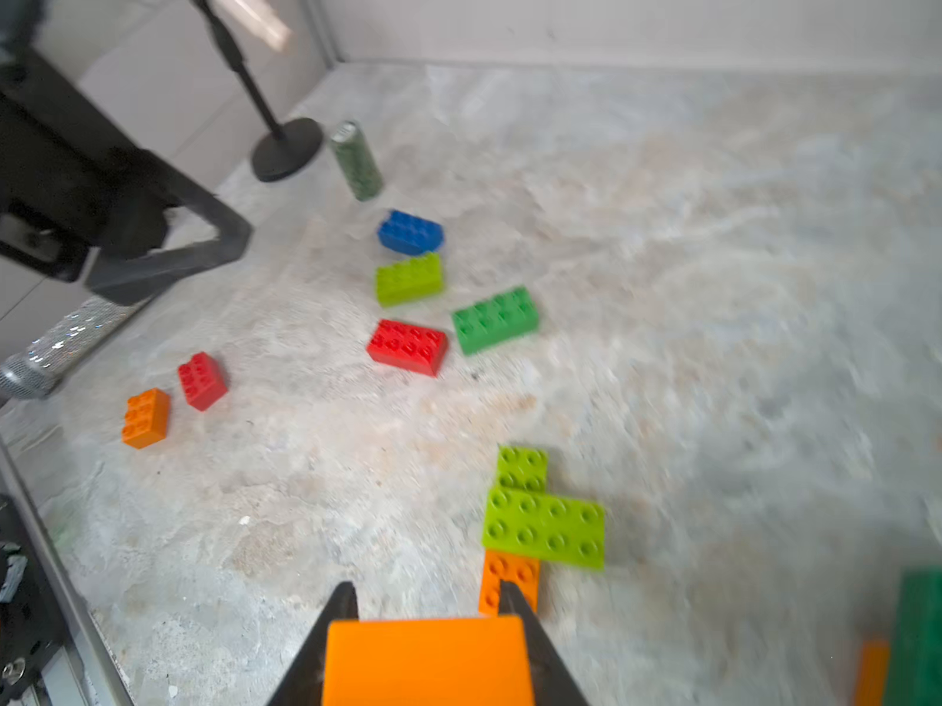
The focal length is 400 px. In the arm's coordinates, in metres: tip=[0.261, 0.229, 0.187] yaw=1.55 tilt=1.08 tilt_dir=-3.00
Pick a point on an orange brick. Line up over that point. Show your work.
Orange brick: pixel (427, 664)
Going straight down, the gripper lands at: (510, 636)
Error right in the image ≈ 0.007 m, ignoring height (the point only appears left of the landing spot because of the viewpoint)
Error up in the image ≈ -0.012 m
Image right, in the arm's axes = (cos(yaw), sin(yaw)) = (cos(1.55), sin(1.55)) = (0.021, 1.000)
Image up, in the arm's axes = (-sin(yaw), cos(yaw)) = (-1.000, 0.021)
Move = error right × image right + error up × image up = 0.007 × (0.021, 1.000) + (-0.012) × (-1.000, 0.021) = (0.012, 0.007) m
Goal = tip + move = (0.261, 0.229) + (0.012, 0.007) = (0.273, 0.236) m
Distance to move = √(0.012² + 0.007²) = 0.014 m
Lined up before moving (within 0.02 m)? 0.014 < 0.02, so yes
